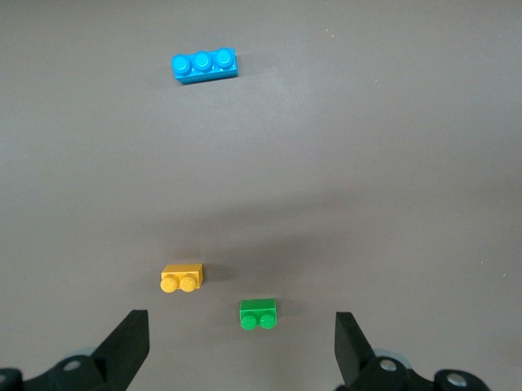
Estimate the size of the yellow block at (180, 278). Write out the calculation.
Actual size ≈ 6.5 cm
Edges: (161, 279), (202, 277)
Apparent size = sqrt((202 - 161)^2 + (279 - 277)^2) = 41 px
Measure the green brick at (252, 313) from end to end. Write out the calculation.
Actual size ≈ 6.2 cm
Edges: (240, 315), (276, 312)
Apparent size = sqrt((276 - 240)^2 + (315 - 312)^2) = 36 px
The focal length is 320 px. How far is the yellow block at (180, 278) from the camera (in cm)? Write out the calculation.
Distance from the camera = focal length * actual size / apparent size = 320 * 6.5 / 41 = 50.7 cm
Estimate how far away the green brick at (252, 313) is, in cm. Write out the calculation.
Distance from the camera = focal length * actual size / apparent size = 320 * 6.2 / 36 = 55.1 cm
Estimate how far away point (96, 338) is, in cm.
58.8
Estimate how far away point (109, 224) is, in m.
0.548
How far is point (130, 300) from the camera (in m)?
0.576
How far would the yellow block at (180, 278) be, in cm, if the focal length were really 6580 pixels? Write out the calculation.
Distance from the camera = focal length * actual size / apparent size = 6580 * 6.5 / 41 = 1043.2 cm
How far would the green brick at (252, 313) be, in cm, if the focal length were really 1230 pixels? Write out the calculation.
Distance from the camera = focal length * actual size / apparent size = 1230 * 6.2 / 36 = 211.8 cm
